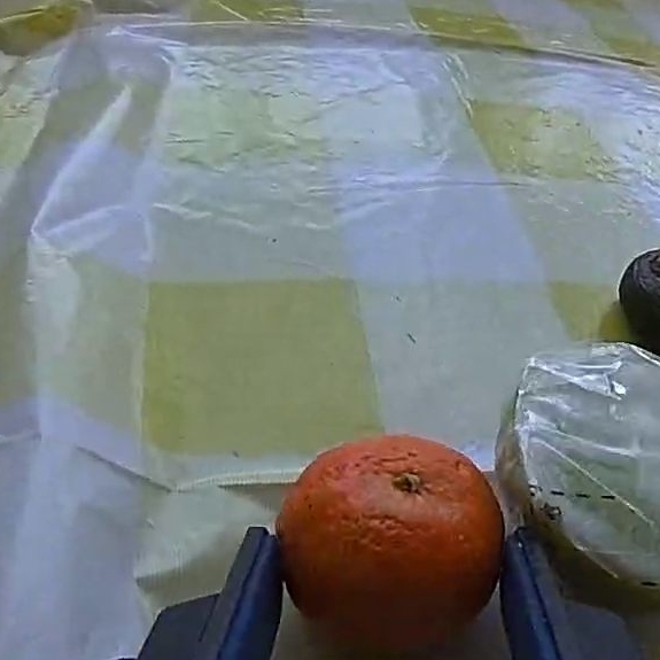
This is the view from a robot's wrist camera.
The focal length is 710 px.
| grip width for the fruit @ (393, 528) | 0.037 meters |
| distance from the yellow-checked plastic cloth @ (118, 119) to the fruit @ (393, 528) | 0.191 meters |
| sensor-to-fruit @ (393, 528) distance | 0.110 meters |
